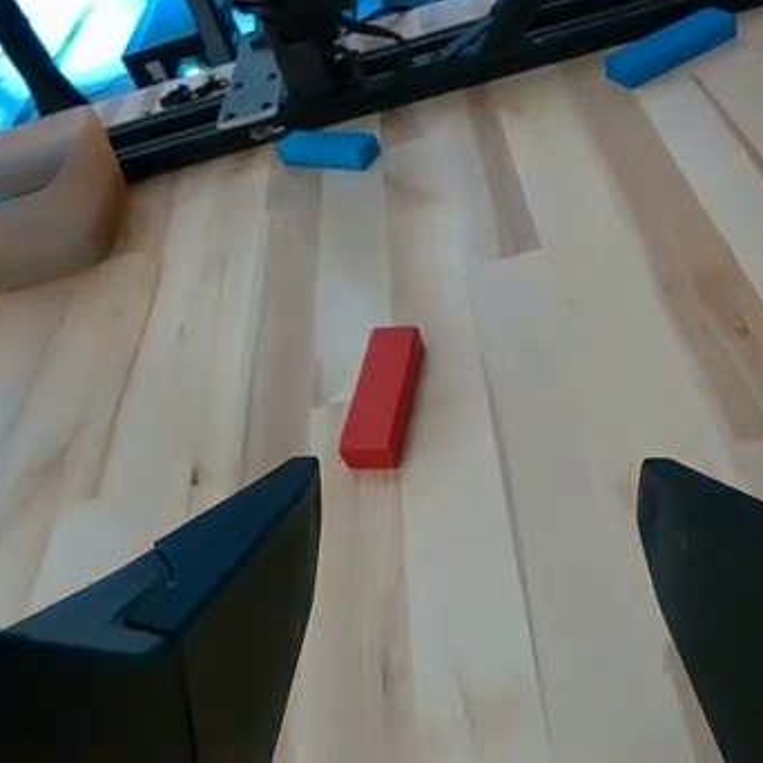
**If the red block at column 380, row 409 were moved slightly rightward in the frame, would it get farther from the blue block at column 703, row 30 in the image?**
No

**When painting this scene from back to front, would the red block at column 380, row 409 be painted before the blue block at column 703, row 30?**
No

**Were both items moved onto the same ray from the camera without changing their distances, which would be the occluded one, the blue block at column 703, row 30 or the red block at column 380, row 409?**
The blue block

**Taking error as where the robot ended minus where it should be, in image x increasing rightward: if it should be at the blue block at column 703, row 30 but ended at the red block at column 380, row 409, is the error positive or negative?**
Negative

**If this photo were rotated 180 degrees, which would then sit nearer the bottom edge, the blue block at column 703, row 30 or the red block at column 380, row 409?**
The blue block

